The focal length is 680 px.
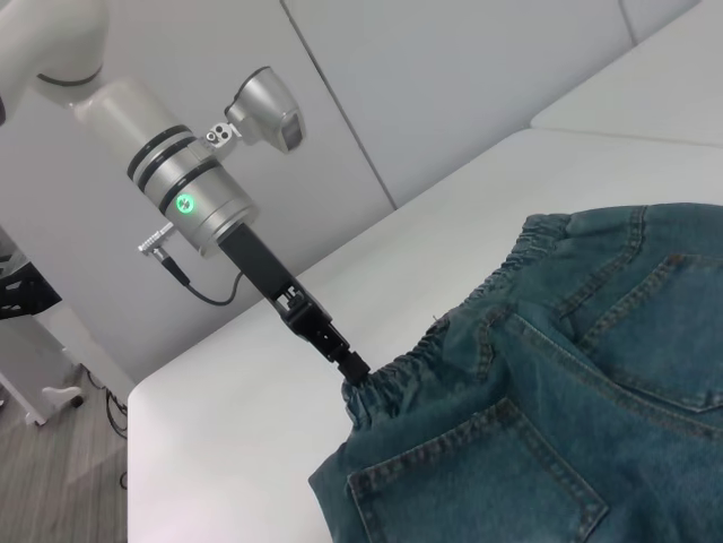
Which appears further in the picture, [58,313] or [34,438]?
[34,438]

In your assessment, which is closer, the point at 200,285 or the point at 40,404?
the point at 200,285

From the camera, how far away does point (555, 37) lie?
872mm

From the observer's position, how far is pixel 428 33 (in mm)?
817

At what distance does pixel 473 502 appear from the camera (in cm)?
38.4

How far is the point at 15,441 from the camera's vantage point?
10.107ft

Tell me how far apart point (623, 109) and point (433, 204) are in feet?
0.762

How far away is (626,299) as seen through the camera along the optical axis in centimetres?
45.6

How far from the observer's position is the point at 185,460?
604 mm

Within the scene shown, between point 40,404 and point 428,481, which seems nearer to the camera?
point 428,481

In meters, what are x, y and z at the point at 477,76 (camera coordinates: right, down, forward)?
(0.135, -0.244, 0.854)

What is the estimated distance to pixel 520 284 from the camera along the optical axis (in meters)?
0.513

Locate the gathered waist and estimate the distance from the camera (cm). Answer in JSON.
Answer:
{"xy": [452, 341], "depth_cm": 48.5}

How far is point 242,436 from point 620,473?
34.2cm

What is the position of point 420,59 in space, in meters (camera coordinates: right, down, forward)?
(0.062, -0.256, 0.824)

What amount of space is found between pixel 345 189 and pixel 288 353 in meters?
0.256

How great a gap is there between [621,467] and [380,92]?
581 mm

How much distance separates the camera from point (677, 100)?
70.5cm
